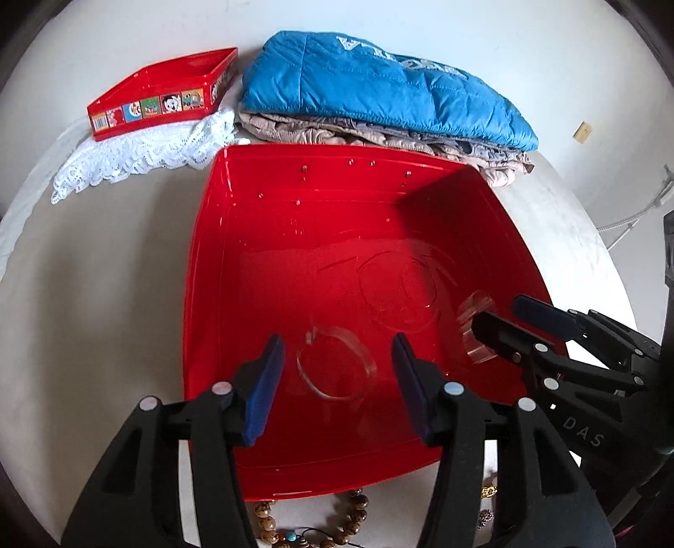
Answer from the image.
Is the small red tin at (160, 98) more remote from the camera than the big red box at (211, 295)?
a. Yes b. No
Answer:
a. Yes
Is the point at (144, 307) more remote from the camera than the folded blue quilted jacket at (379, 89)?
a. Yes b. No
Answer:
b. No
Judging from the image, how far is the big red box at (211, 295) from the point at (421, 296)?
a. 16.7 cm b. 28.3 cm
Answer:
a. 16.7 cm
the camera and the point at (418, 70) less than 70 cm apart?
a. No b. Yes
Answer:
b. Yes
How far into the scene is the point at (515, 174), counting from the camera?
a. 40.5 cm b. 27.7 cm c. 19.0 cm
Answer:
a. 40.5 cm
